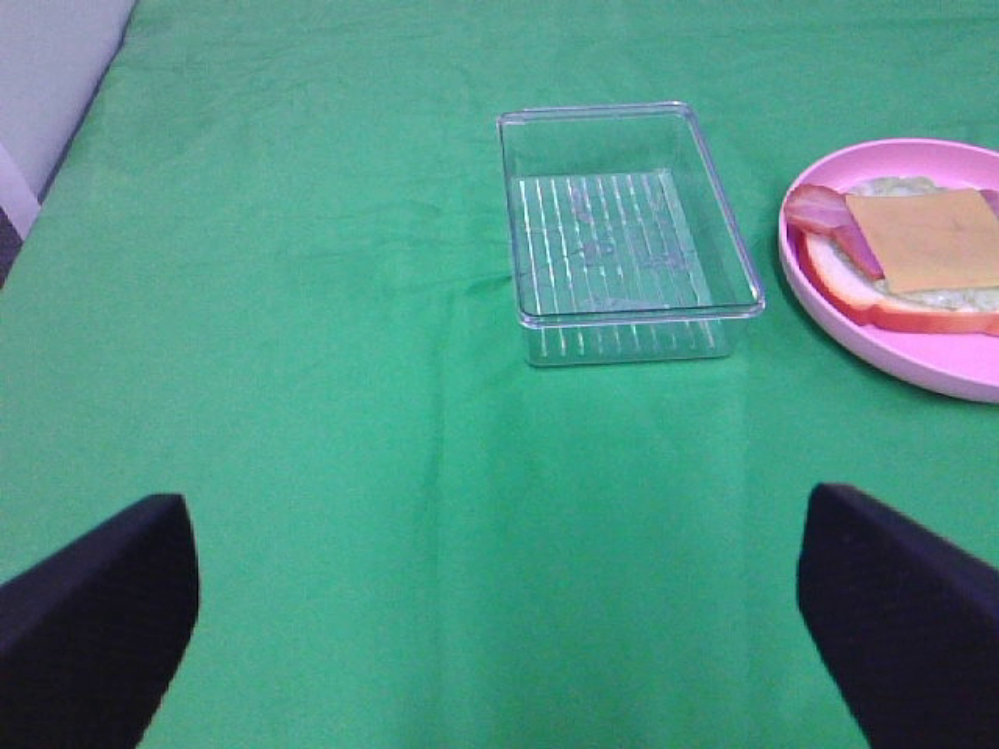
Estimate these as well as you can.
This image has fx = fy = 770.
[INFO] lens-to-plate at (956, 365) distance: 43.9 cm
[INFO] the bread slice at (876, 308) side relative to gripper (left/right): right
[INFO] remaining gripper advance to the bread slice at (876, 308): 32.1 cm
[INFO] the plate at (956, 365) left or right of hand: right
